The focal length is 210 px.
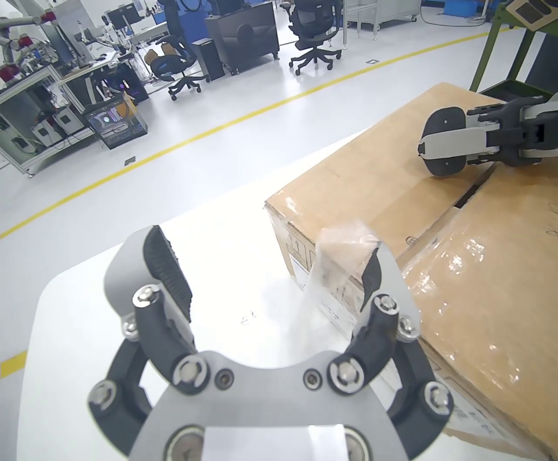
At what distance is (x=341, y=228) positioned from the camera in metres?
0.15

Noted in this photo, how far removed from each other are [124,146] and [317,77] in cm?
234.3

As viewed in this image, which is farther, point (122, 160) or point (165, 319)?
point (122, 160)

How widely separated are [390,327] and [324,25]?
3.31 metres

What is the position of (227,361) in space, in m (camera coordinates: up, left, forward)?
(-0.040, 0.013, 0.063)

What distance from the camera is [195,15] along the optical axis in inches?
108.28

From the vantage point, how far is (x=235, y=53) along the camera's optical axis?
2.79 metres

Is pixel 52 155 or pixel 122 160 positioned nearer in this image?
pixel 122 160

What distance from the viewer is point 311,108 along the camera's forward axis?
194.8 cm

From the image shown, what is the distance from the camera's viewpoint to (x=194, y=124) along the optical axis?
2.21 metres

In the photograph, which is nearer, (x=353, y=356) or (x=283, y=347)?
(x=353, y=356)

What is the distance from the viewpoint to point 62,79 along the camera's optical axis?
186.1cm

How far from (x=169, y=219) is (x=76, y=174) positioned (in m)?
1.63

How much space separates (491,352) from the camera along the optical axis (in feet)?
0.33

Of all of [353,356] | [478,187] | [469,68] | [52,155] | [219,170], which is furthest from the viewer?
[52,155]

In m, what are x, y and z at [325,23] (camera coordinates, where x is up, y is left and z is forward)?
(2.411, -0.624, 2.253)

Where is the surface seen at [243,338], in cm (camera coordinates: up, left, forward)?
(-14.7, 3.9, 28.6)

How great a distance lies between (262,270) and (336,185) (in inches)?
7.71

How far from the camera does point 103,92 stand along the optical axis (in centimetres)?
220.2

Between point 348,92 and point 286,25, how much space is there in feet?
9.65

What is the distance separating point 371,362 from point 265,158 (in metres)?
1.64

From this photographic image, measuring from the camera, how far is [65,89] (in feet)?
6.46

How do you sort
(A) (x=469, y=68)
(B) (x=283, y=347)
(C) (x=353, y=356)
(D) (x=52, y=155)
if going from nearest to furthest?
(C) (x=353, y=356) < (B) (x=283, y=347) < (A) (x=469, y=68) < (D) (x=52, y=155)
